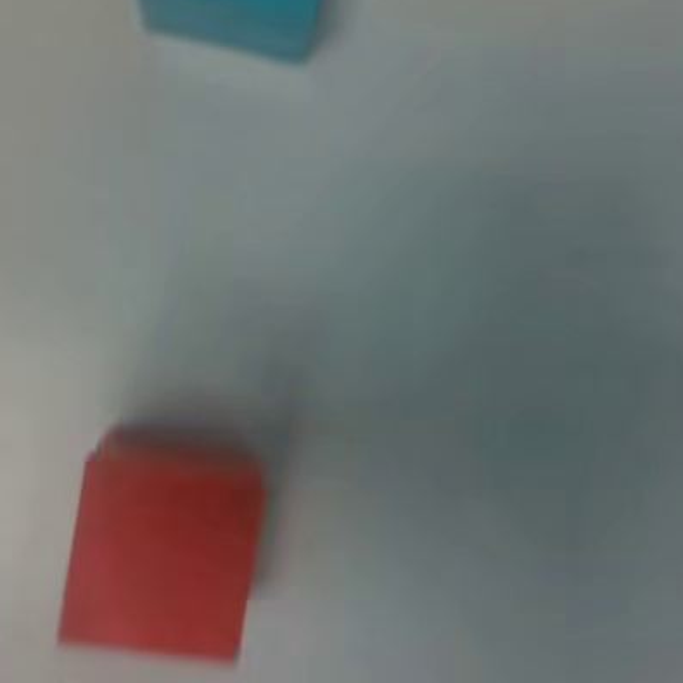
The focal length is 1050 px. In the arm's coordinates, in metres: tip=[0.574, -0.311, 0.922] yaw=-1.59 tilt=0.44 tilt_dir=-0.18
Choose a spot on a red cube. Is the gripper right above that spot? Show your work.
Red cube: pixel (163, 552)
Going straight down, the gripper lands at: (290, 489)
Offset right in the image ~ -0.030 m
Offset up in the image ~ -0.011 m
Image right, in the arm's axes = (cos(yaw), sin(yaw)) = (cos(-1.59), sin(-1.59)) = (-0.019, -1.000)
Image up, in the arm's axes = (-sin(yaw), cos(yaw)) = (1.000, -0.019)
Move = offset right * image right + offset up * image up = -0.030 * (-0.019, -1.000) + (-0.011) * (1.000, -0.019) = (-0.010, 0.030) m
New position = tip + move = (0.574, -0.311) + (-0.010, 0.030) = (0.564, -0.281) m
Length of the move = sqrt((-0.010)**2 + 0.030**2) = 0.032 m
Lined up (within 0.02 m)? 0.032 >= 0.02, so no
